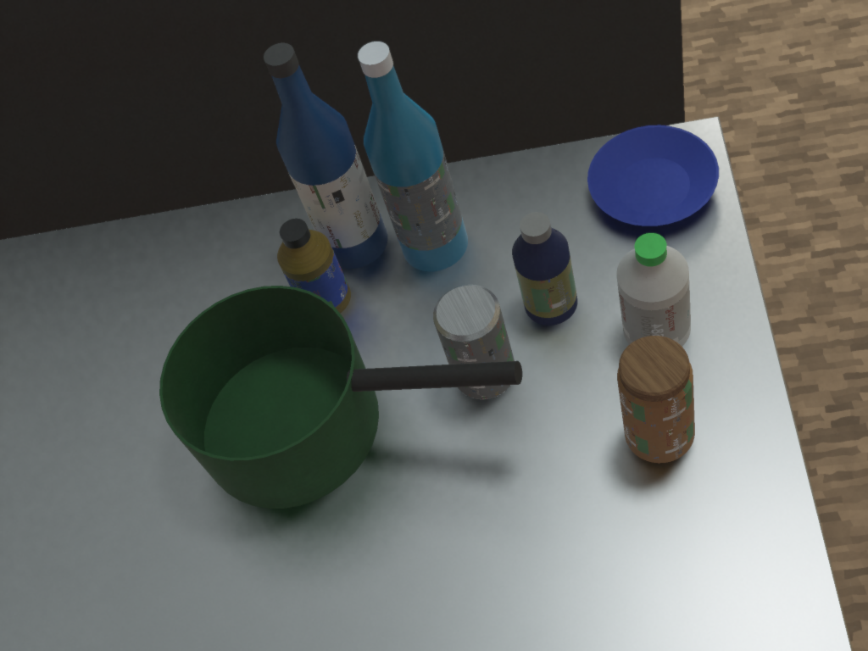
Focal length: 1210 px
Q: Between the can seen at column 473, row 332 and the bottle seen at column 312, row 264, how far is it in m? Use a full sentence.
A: A straight line from the bottle seen at column 312, row 264 to the can seen at column 473, row 332 would be 0.22 m long.
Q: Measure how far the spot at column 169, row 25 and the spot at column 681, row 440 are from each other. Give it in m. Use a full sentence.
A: The 3D distance between the spot at column 169, row 25 and the spot at column 681, row 440 comes to 0.97 m.
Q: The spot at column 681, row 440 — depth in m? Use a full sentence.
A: The picture puts the spot at column 681, row 440 at a depth of 1.15 m.
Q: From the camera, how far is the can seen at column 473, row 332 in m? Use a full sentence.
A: The can seen at column 473, row 332 is at a depth of 1.16 m.
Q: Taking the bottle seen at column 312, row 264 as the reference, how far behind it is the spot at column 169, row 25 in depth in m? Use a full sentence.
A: The additional distance from the camera to the spot at column 169, row 25, beyond the bottle seen at column 312, row 264, is 0.41 m.
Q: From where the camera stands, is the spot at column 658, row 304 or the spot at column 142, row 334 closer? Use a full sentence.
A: Between the spot at column 658, row 304 and the spot at column 142, row 334, the one more in the foreground is the spot at column 658, row 304.
